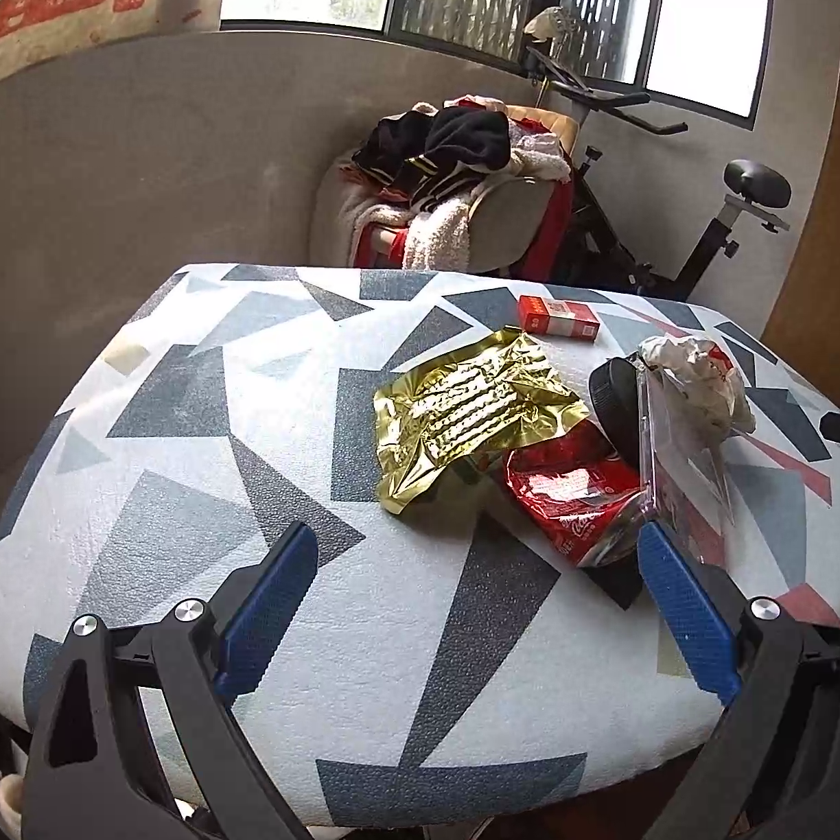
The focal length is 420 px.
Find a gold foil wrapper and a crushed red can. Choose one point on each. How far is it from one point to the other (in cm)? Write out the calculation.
Gold foil wrapper: at (491, 395), depth ≈ 25.7 cm
Crushed red can: at (571, 482), depth ≈ 24.2 cm
Gap in the image plane ≈ 6.9 cm
Depth gap = 25.7 − 24.2 = 1.5 cm
Straight-line distance = √(gap in the image plane² + depth gap²) = √(6.9² + 1.5²) = 7.1 cm
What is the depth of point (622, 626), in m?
0.20
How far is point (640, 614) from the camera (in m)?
0.20
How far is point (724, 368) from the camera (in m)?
0.30
